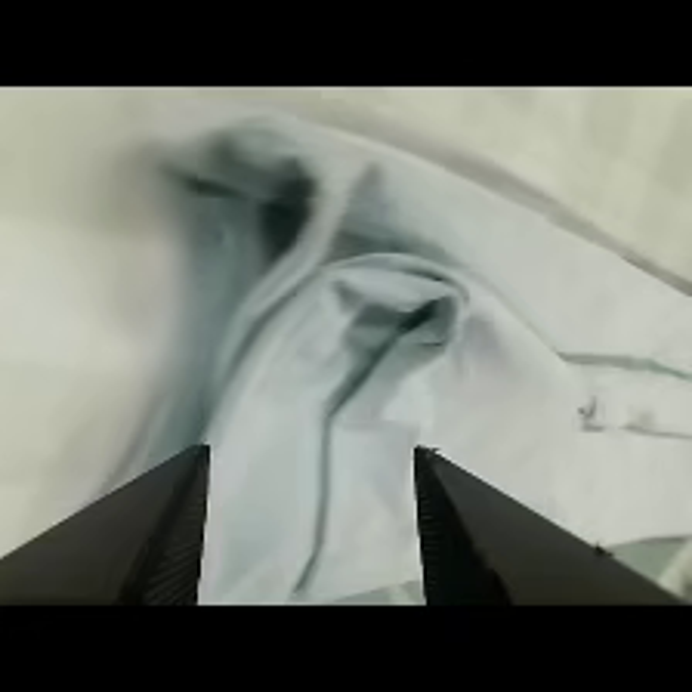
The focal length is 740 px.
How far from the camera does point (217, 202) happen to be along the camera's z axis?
219mm

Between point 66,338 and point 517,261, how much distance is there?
20.1 cm

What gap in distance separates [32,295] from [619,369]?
340mm

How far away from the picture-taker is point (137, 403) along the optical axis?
0.23 metres

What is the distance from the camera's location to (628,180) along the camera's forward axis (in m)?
0.36

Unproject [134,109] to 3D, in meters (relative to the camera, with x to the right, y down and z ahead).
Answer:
(-0.049, -0.065, 0.193)

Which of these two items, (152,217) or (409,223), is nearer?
(152,217)

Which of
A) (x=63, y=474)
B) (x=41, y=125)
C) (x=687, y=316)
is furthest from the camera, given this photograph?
(x=687, y=316)

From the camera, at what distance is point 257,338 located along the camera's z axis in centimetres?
24.5

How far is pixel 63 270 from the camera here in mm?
198

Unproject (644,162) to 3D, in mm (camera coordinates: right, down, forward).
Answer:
(158, -96, 365)

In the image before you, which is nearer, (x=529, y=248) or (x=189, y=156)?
(x=189, y=156)

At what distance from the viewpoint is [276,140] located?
8.76 inches

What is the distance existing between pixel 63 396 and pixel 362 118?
12.8 centimetres

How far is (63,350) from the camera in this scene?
0.21m

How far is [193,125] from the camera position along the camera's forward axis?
20.4 centimetres

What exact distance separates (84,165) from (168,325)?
0.05 m

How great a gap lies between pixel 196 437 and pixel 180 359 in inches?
1.12

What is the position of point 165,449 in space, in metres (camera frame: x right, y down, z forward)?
(-0.051, 0.030, 0.240)

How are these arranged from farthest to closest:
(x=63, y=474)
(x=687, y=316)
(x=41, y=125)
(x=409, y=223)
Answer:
(x=687, y=316), (x=409, y=223), (x=63, y=474), (x=41, y=125)

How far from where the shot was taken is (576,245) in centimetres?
35.2

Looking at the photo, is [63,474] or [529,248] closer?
[63,474]

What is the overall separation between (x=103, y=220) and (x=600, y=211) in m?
0.25
